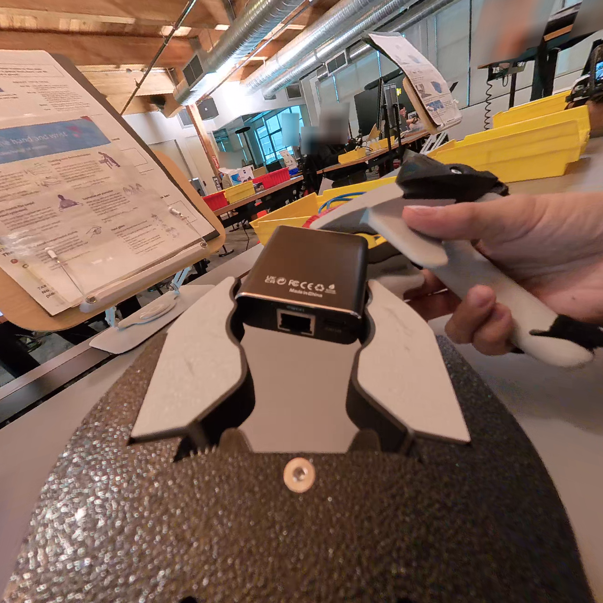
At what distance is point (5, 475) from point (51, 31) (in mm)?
6237

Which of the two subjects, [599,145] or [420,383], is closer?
[420,383]

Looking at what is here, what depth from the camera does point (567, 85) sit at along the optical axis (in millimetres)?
4213

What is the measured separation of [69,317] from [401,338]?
431 mm

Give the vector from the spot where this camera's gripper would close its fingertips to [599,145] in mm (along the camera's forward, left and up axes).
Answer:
(478, -732, 371)

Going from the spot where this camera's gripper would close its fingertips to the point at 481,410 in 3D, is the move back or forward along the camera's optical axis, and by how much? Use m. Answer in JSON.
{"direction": "back", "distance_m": 0.078}

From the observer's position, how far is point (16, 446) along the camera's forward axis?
0.968 ft

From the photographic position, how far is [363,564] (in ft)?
0.128

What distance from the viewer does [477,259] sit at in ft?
0.519

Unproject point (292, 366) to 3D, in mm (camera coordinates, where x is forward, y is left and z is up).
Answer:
(272, 10, -70)

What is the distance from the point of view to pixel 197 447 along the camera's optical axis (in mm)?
63

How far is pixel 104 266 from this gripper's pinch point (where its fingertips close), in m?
0.375

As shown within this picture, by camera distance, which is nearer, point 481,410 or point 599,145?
point 481,410

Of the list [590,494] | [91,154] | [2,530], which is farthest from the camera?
[91,154]

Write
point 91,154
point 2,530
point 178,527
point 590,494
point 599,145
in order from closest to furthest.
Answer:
1. point 178,527
2. point 590,494
3. point 2,530
4. point 91,154
5. point 599,145

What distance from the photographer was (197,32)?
451.6 cm

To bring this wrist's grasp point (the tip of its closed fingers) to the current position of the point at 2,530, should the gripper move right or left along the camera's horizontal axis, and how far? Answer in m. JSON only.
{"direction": "left", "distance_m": 0.244}

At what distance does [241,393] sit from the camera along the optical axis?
0.070 meters

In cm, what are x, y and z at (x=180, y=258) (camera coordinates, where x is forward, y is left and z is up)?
(42.9, 20.5, 7.3)

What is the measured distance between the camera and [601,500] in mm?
124

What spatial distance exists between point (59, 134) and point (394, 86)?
266.4 cm

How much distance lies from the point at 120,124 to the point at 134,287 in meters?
0.329

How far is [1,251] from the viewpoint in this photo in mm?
324

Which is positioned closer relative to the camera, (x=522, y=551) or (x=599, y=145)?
(x=522, y=551)

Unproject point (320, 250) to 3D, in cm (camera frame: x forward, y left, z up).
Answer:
(12.4, -0.9, 2.5)

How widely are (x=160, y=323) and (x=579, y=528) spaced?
53.4cm

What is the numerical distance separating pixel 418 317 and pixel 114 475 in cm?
9.9
